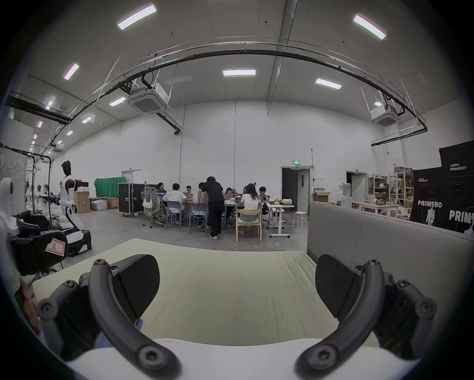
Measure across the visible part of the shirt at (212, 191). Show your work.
Actual span ≈ 46.8 cm
Endpoints: (211, 180), (213, 201)
Span in the image = √((213 − 211)² + (201 − 180)²) = 21 px
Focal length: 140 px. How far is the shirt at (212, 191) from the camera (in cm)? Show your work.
Distance = focal length × actual span / span in the image = 140 × 46.8 / 21 = 312.0 cm
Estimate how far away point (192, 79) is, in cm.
426.7
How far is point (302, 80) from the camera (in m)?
4.059
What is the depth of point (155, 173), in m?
6.220
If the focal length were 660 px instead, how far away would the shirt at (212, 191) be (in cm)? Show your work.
Distance = focal length × actual span / span in the image = 660 × 46.8 / 21 = 1470.9 cm
